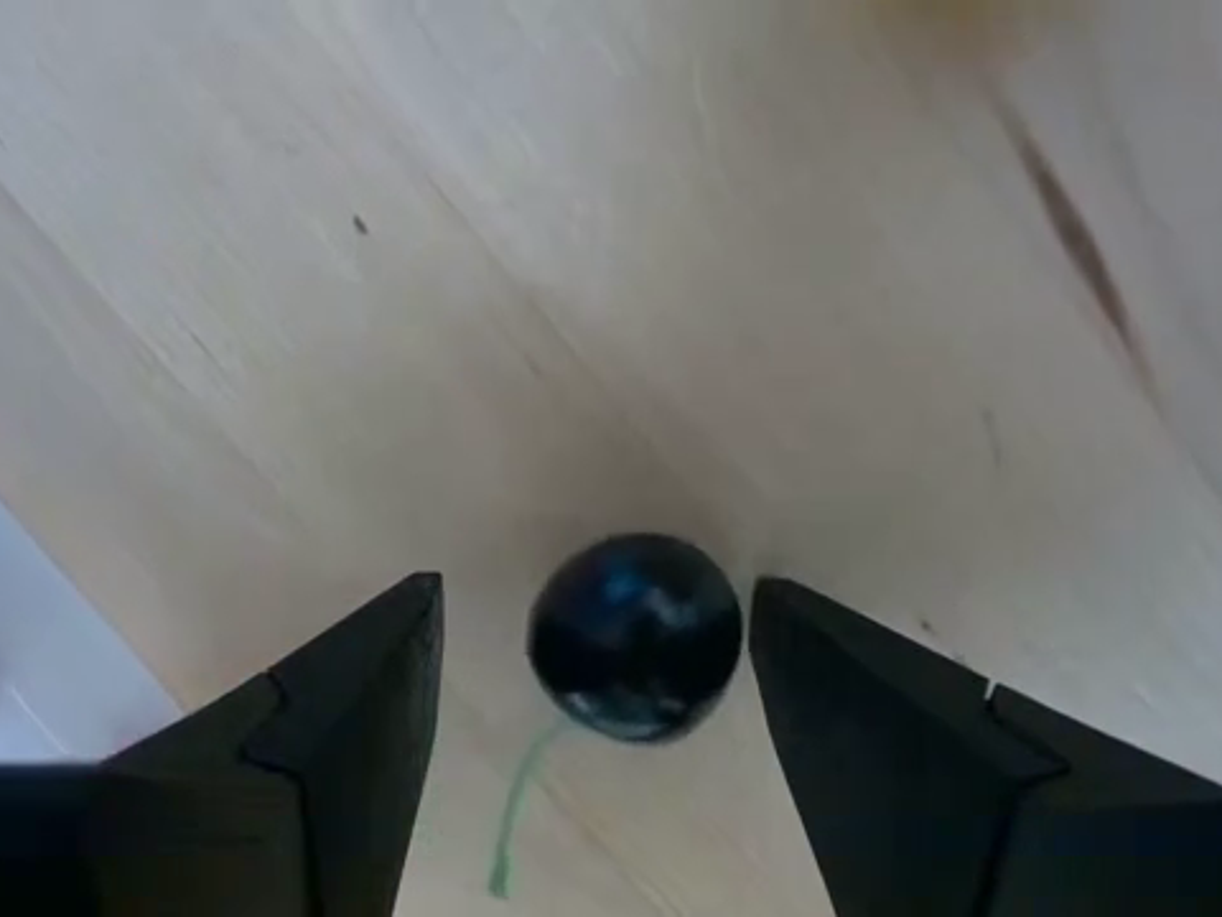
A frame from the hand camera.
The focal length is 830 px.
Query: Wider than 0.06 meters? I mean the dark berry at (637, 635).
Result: no
